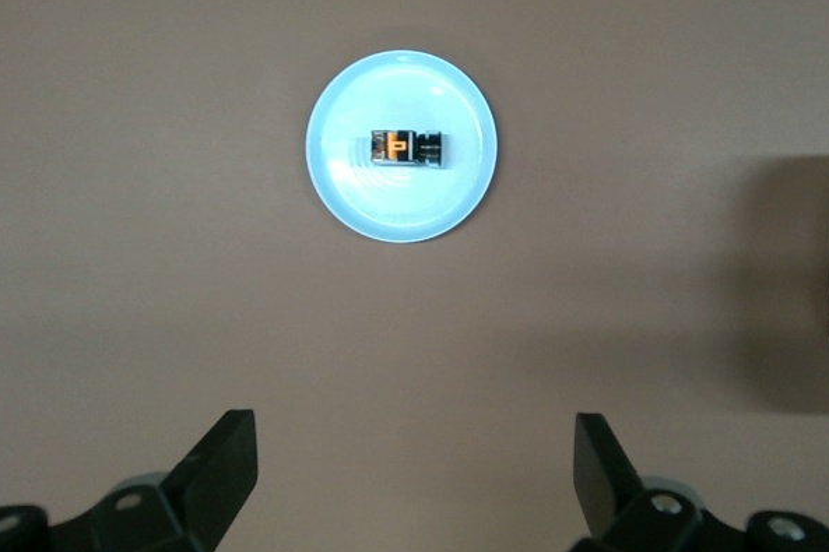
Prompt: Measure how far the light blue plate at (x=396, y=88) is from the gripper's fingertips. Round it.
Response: Around 43 centimetres, I'd say.

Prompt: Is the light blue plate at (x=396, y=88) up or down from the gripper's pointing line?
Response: It's up.

